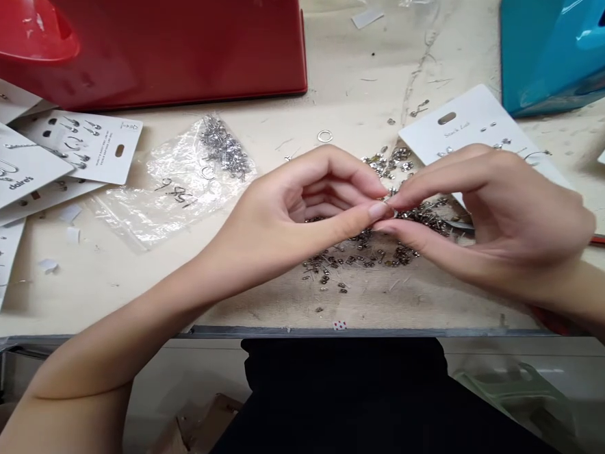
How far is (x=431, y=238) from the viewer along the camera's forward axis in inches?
4.47

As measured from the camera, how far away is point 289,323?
0.200 meters

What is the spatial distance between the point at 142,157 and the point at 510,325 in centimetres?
37.9

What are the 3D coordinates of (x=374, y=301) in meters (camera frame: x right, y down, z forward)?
(0.066, 0.091, 0.195)

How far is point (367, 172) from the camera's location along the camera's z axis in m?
0.108

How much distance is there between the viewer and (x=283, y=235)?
0.104m

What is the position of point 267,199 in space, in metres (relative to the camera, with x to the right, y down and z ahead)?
(-0.017, -0.017, 0.103)

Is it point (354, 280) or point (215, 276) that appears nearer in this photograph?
point (215, 276)

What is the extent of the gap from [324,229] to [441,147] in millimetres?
137

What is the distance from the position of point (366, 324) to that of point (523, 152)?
22.1 cm

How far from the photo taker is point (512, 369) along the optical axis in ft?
3.795

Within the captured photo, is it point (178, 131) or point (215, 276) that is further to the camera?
point (178, 131)

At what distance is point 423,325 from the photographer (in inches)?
7.70

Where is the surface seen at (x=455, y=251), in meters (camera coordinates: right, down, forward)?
(0.078, 0.017, 0.111)

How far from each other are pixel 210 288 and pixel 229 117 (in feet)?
0.592

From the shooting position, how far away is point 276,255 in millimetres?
103

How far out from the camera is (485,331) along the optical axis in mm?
195

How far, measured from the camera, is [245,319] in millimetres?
201

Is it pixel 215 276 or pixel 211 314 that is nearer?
pixel 215 276

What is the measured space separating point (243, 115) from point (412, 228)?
177 mm

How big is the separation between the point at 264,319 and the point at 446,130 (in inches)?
10.19
